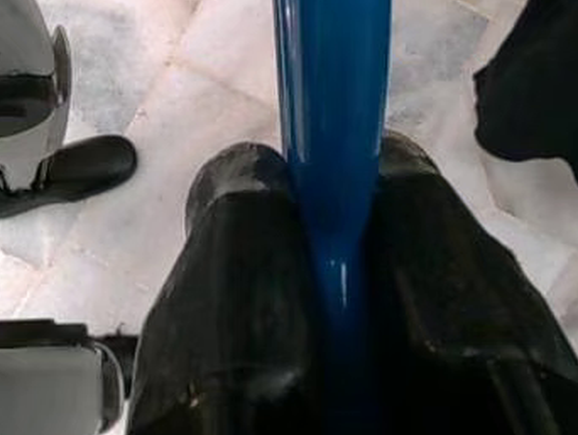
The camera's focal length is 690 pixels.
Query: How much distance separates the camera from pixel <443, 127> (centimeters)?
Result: about 84.8 centimeters
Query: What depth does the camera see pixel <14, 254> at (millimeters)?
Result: about 770 millimeters
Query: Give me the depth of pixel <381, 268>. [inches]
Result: about 2.6 inches
